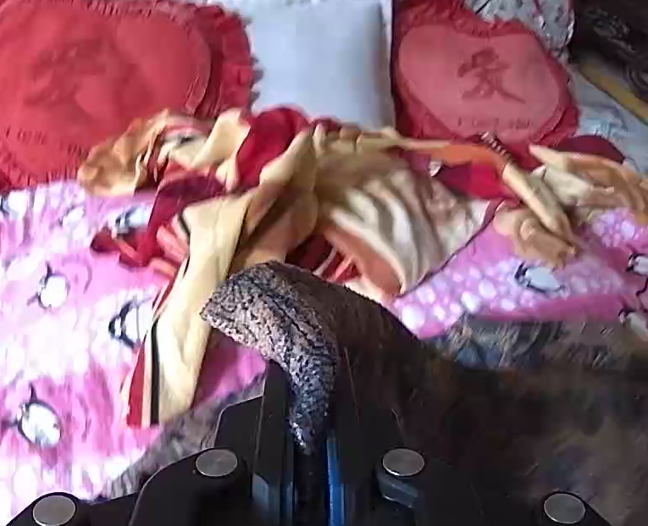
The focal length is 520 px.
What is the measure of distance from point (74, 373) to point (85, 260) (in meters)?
0.119

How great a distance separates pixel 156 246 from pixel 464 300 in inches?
11.17

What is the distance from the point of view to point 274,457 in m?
0.080

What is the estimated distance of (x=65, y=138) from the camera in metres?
0.614

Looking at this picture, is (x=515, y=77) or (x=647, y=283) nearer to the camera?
(x=647, y=283)

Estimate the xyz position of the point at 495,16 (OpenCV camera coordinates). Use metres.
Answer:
(0.368, -0.514, 0.971)

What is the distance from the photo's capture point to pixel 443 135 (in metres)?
0.877

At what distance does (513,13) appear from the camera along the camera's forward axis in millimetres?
995

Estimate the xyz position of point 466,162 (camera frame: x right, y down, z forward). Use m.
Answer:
(0.167, -0.117, 0.588)

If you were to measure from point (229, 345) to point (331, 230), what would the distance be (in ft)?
0.430

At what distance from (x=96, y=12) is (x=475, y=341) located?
653 millimetres

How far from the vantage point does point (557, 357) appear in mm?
411

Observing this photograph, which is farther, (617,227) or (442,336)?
(617,227)

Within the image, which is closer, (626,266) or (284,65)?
(626,266)

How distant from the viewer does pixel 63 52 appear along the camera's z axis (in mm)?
617

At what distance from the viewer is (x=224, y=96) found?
27.38 inches

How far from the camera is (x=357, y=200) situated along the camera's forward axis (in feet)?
1.559

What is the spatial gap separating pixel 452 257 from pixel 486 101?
484 millimetres

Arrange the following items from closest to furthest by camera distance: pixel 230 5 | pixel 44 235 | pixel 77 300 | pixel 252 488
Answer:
pixel 252 488 < pixel 77 300 < pixel 44 235 < pixel 230 5

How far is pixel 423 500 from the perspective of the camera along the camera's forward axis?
2.77 inches

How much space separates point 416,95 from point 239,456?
89.3 centimetres

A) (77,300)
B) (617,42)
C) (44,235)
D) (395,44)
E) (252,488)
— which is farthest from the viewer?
(617,42)

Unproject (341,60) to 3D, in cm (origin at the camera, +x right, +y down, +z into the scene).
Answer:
(3.0, -31.6, 77.4)
